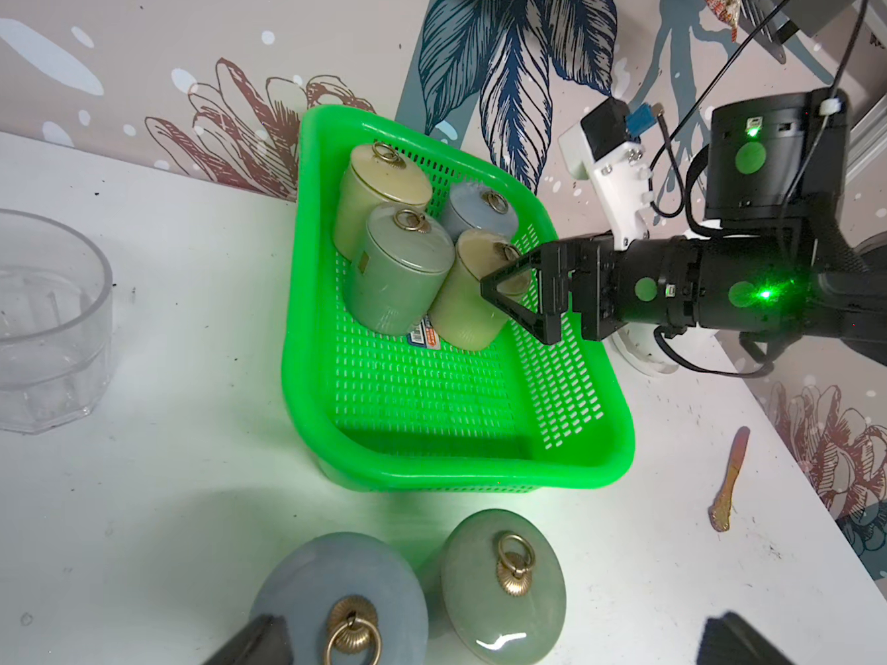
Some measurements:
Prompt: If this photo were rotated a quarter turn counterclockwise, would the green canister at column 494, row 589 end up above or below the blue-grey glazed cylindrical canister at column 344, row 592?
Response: Above.

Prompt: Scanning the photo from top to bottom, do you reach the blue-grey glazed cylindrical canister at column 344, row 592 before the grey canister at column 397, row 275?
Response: No.

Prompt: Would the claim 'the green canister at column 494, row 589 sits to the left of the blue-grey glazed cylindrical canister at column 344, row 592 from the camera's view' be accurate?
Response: No.

